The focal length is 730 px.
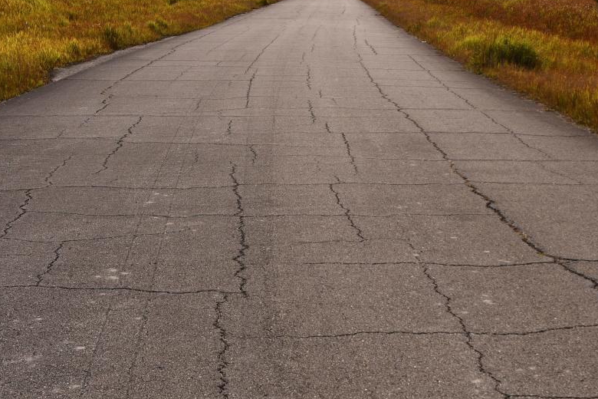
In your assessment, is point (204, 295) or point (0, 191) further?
point (0, 191)

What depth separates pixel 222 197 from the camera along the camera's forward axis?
20.5 feet

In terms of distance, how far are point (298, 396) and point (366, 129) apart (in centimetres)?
621

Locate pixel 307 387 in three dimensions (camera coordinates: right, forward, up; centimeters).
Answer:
(4, 327, -83)

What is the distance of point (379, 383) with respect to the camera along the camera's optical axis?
3290 mm

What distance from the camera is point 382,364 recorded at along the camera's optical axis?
3451mm

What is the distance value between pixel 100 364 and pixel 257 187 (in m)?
3.22

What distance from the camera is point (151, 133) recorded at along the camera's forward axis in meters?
8.78

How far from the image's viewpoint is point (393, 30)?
2689 cm

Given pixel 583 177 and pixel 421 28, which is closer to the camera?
pixel 583 177

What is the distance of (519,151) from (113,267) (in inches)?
196

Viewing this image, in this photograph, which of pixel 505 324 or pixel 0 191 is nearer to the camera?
pixel 505 324

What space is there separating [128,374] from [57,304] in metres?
0.99

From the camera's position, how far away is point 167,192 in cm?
641

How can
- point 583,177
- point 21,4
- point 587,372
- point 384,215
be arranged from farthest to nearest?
point 21,4, point 583,177, point 384,215, point 587,372

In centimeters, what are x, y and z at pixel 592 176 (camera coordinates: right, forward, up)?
(285, 696, 22)

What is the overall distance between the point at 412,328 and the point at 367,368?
0.52m

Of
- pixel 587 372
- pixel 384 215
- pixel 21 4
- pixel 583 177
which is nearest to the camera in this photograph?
pixel 587 372

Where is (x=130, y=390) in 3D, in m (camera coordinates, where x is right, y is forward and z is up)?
(-0.73, 3.27, -0.83)

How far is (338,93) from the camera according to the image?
11.9 meters

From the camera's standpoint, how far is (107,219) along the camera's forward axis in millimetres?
5683

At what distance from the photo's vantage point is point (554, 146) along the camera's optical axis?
27.0ft

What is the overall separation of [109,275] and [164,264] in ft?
1.15
